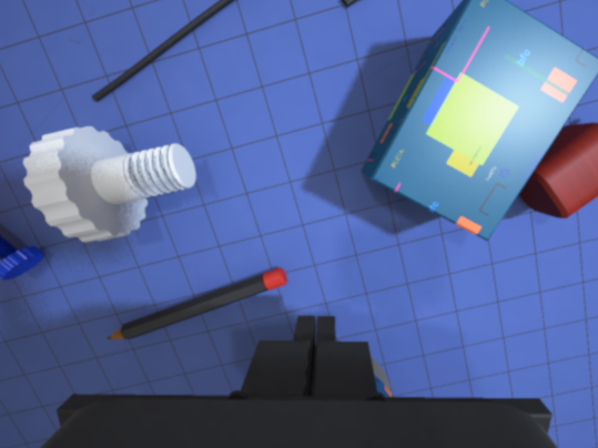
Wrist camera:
Question: In the end effector frame, what up/down move lines me up with the bolt at (100, 184) in inches?
Answer: Up 2.4 in

Question: Verify: TCP axis passes within 2 in of the plug. Return a boolean.
Answer: False

Question: Which direction and how far sideways to align the fingertips with the pencil in inches?
Answer: Left 2.5 in

